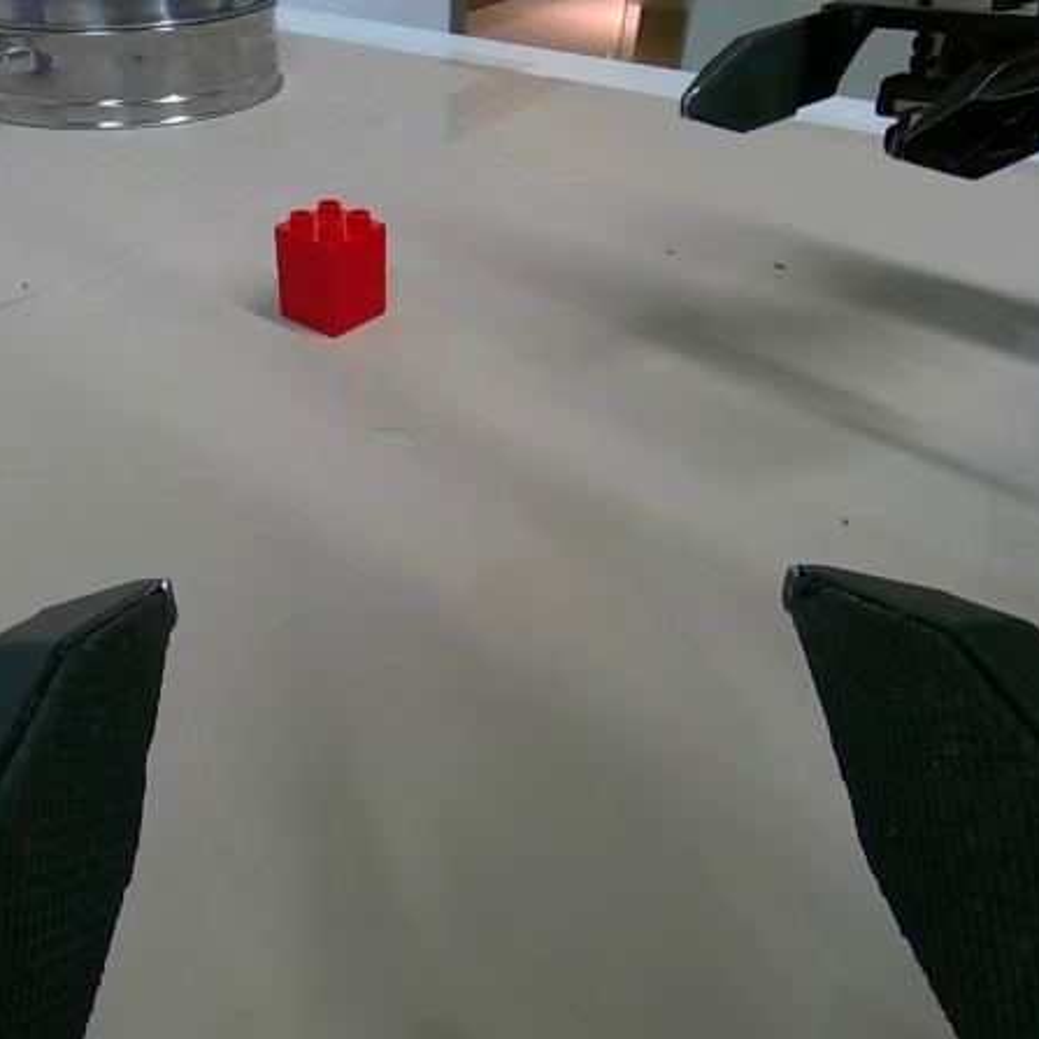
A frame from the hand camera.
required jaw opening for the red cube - 4 centimetres
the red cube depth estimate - 33 centimetres
